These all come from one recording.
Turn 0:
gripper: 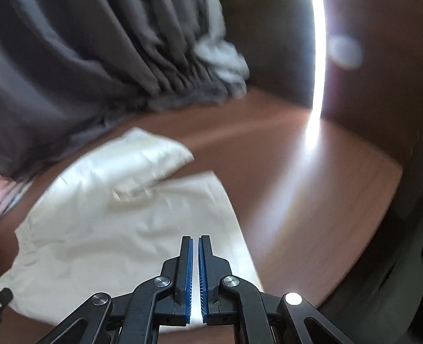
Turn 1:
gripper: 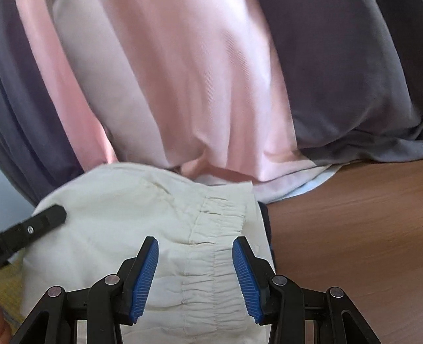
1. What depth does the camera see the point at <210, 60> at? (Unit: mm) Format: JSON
{"value_mm": 255}
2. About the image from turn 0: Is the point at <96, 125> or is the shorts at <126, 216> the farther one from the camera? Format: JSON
{"value": "point at <96, 125>"}
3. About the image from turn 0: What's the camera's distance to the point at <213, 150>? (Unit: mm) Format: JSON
{"value_mm": 358}
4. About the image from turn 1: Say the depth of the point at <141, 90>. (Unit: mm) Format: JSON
{"value_mm": 304}
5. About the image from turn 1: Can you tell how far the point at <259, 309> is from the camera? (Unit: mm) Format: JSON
{"value_mm": 65}
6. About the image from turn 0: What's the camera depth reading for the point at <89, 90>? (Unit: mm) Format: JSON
{"value_mm": 412}
